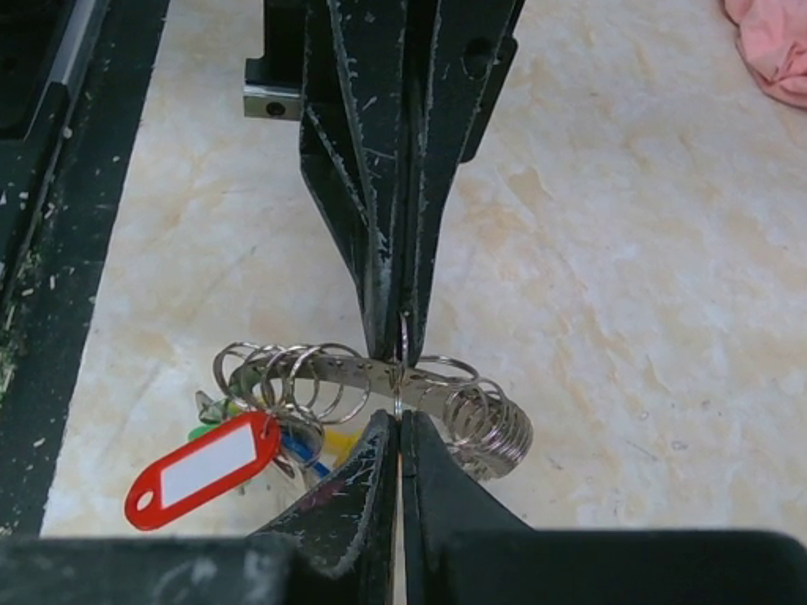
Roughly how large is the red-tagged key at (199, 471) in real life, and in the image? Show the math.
Real size: about 4.7 cm
Edges: (125, 514), (278, 427)
Size in pixels = sqrt((278 - 125)^2 + (514 - 427)^2) = 176 px
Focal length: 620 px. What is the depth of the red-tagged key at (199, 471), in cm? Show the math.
Distance = focal length * real size / size in pixels = 620 * 4.7 / 176 = 16.6 cm
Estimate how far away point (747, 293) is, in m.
0.424
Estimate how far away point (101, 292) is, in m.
0.294
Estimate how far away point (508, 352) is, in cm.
34.4
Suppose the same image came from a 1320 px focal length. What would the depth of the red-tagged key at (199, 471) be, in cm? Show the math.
Distance = focal length * real size / size in pixels = 1320 * 4.7 / 176 = 35.2 cm
